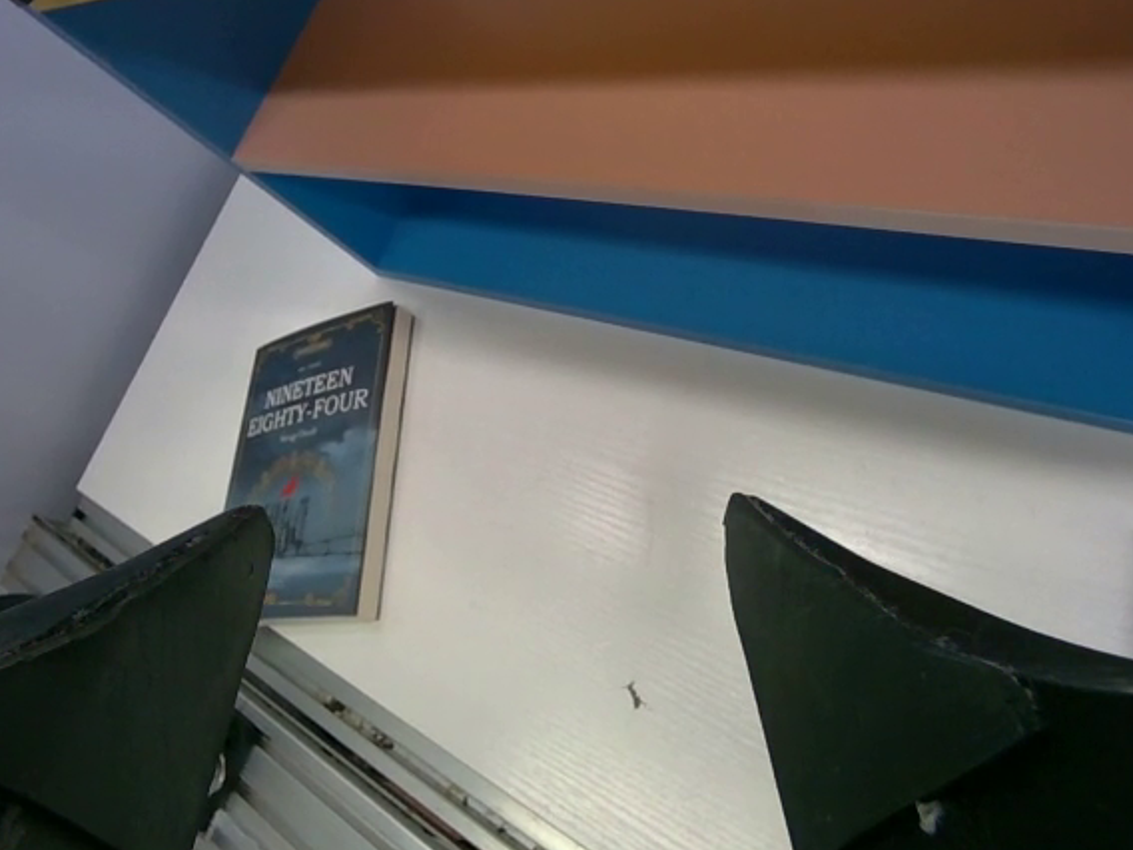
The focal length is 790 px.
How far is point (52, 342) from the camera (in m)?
0.70
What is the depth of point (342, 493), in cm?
48.8
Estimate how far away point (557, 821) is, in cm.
36.5
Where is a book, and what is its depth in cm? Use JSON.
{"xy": [316, 453], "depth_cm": 51.4}
